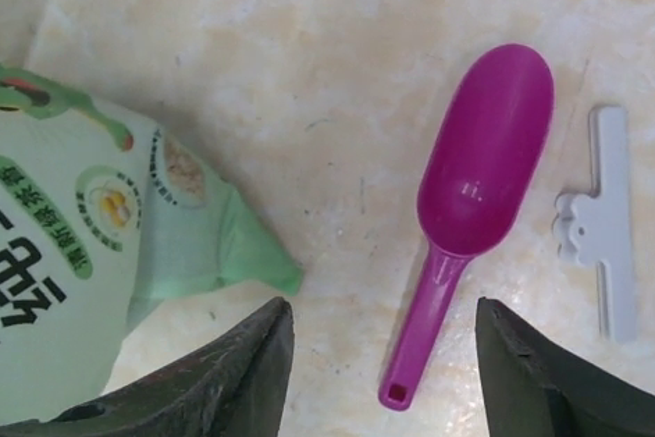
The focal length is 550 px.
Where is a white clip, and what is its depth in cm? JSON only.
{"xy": [602, 223], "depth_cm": 33.8}
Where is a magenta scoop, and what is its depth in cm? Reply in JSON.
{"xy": [486, 152], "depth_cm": 31.6}
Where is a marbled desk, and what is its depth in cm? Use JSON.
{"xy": [303, 6], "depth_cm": 35.4}
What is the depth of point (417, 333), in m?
0.33
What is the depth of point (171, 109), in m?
0.36
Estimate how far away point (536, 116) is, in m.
0.30
